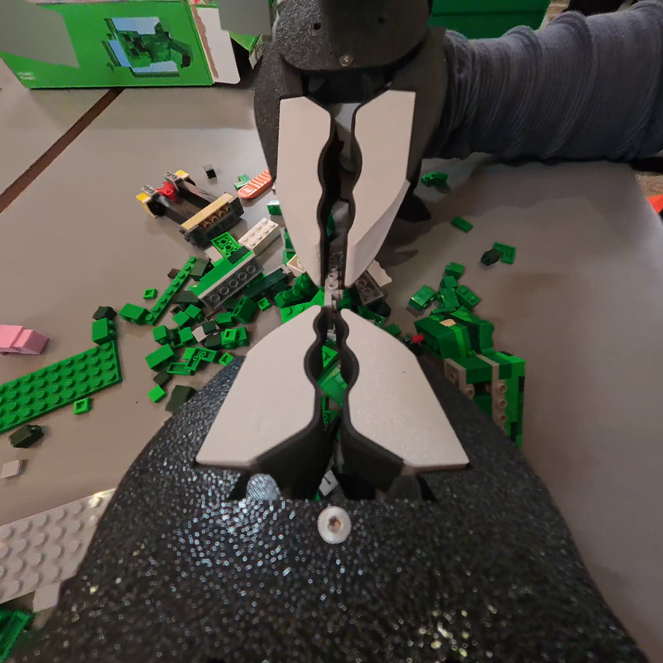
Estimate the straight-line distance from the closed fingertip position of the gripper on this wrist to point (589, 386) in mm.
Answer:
164

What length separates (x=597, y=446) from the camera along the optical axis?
153mm

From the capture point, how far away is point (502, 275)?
209mm

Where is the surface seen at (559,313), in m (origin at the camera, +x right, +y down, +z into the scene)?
(0.158, -0.013, 0.193)

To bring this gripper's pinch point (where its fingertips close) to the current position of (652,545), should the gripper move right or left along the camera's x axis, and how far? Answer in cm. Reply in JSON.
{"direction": "right", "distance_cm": 15.2}

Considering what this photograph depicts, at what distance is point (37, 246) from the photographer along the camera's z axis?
0.784ft

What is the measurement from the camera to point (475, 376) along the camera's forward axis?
0.13 m

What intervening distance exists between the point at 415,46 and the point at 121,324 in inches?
9.35

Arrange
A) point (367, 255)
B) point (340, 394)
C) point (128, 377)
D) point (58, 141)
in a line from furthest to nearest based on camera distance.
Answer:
1. point (58, 141)
2. point (128, 377)
3. point (340, 394)
4. point (367, 255)

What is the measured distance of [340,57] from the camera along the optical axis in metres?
0.13

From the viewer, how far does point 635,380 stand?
169mm

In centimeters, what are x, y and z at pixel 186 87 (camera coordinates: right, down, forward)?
(-19.2, -32.4, 36.9)

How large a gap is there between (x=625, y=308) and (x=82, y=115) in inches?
23.15

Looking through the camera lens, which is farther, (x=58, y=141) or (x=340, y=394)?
(x=58, y=141)

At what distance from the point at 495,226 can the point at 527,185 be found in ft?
0.22

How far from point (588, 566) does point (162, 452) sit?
190mm

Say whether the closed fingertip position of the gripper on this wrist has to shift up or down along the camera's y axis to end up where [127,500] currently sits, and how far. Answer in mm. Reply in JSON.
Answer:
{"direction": "down", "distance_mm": 43}

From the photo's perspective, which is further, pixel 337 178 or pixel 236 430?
pixel 337 178

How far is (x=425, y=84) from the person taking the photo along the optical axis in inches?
4.98

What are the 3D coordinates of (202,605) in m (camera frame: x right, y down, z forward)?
(-0.019, 0.040, 0.041)

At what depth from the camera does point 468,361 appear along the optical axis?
14.0 cm

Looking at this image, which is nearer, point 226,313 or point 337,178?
point 337,178

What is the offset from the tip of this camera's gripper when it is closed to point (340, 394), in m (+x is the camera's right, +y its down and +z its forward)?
(0.005, 0.045, 0.014)

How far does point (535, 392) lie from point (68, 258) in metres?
0.36

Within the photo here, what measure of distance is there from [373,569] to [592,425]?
182mm

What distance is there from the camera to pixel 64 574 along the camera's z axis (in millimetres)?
129

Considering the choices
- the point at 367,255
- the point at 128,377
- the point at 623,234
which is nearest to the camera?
the point at 367,255
